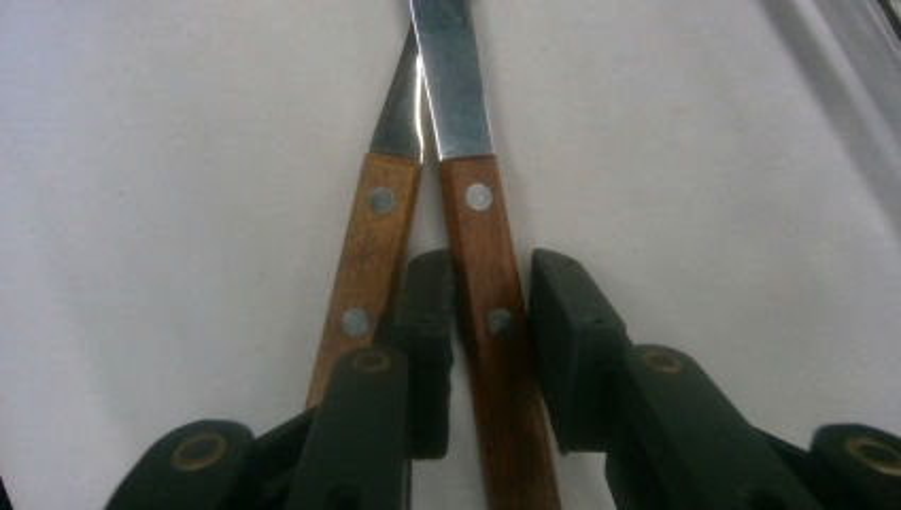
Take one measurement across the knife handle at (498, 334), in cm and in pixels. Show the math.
Actual size ≈ 1.3 cm
Opposite edges: (463, 341), (526, 330)
Size in the image = sqrt((526 - 463)^2 + (341 - 330)^2) = 64 px
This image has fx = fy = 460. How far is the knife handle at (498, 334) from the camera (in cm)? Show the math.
Depth = focal length * actual size / size in the image = 460 * 1.3 / 64 = 9.3 cm
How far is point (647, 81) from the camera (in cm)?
11.5
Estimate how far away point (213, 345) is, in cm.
11.3
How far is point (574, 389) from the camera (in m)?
0.070
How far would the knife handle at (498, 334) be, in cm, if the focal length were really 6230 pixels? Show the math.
Depth = focal length * actual size / size in the image = 6230 * 1.3 / 64 = 126.5 cm
